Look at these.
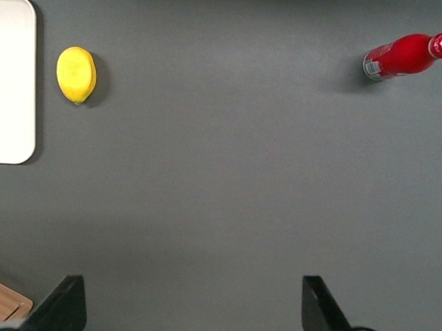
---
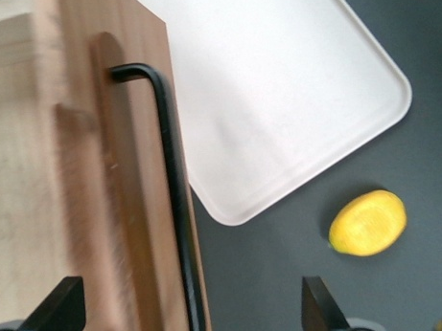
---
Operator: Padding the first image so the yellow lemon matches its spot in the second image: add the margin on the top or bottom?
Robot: top
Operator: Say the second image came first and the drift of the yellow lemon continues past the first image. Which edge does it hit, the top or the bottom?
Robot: the top
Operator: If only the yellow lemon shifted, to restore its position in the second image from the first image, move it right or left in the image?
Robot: right
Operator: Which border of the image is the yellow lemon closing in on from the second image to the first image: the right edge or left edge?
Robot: left edge
